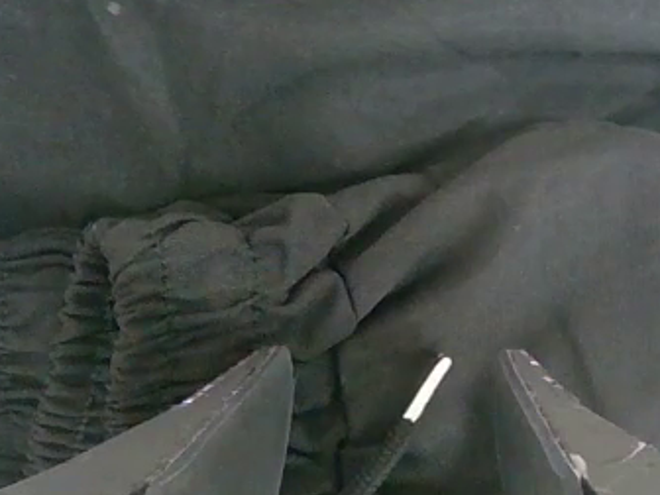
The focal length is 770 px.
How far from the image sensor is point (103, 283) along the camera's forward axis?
0.157 m

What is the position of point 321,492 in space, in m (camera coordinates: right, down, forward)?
(-0.002, 0.052, 0.162)

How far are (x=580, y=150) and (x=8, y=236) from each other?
12.9cm

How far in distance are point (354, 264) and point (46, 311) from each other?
62mm

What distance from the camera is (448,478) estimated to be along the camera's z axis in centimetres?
16.9

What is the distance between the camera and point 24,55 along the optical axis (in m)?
0.164

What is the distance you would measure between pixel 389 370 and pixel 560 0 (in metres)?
0.097

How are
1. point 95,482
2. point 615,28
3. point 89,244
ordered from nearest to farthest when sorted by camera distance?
point 95,482, point 89,244, point 615,28

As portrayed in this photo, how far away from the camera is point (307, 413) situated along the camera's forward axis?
0.164m

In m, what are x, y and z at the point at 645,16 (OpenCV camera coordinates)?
(0.080, -0.059, 0.188)

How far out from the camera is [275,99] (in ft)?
0.559

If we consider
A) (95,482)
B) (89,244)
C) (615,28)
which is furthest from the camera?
(615,28)

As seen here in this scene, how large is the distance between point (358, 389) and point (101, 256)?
5.9cm

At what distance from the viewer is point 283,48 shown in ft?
0.551

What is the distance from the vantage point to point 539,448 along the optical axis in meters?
0.095

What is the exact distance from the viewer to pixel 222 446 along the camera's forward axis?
103 mm

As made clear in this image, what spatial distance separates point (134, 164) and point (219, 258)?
30mm

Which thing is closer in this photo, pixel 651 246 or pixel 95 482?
pixel 95 482

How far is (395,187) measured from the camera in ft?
0.570

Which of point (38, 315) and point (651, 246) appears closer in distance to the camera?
point (38, 315)

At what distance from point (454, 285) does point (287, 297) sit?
38mm

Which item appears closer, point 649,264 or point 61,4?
point 61,4

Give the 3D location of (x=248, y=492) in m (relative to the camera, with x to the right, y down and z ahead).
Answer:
(-0.012, 0.037, 0.117)
